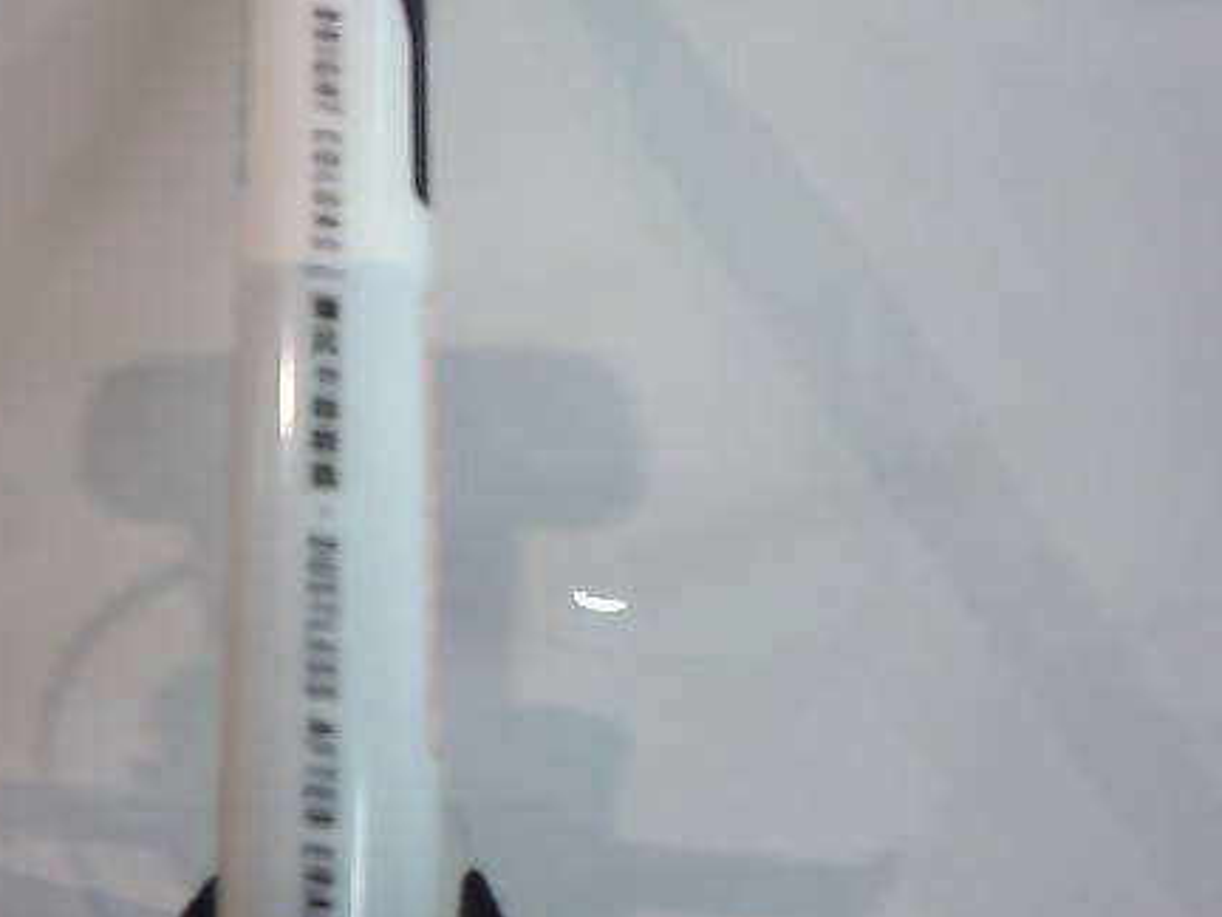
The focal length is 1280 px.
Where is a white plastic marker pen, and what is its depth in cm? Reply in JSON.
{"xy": [326, 830], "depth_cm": 8.2}
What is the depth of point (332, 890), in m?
0.081
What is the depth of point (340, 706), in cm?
8.4
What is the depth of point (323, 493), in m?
0.088
